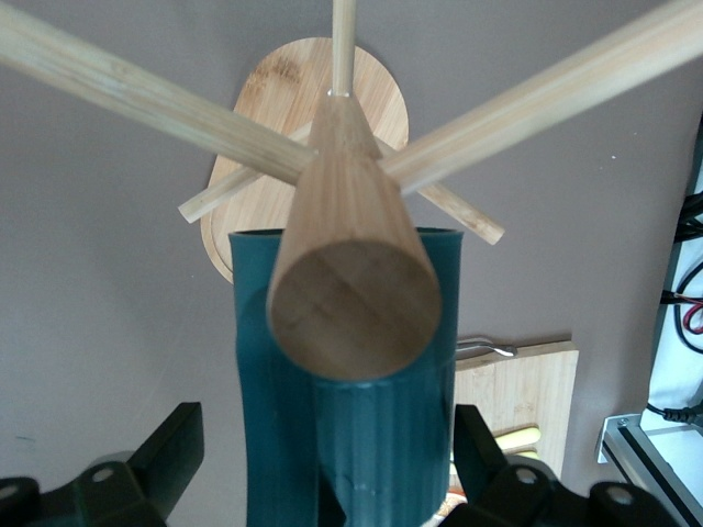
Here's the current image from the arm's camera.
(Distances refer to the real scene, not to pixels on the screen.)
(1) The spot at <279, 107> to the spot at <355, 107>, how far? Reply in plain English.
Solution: Estimated: 15.5 cm.
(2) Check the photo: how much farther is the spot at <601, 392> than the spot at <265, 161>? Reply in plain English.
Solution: 37.3 cm farther.
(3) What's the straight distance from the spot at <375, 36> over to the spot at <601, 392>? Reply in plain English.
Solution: About 43.2 cm.
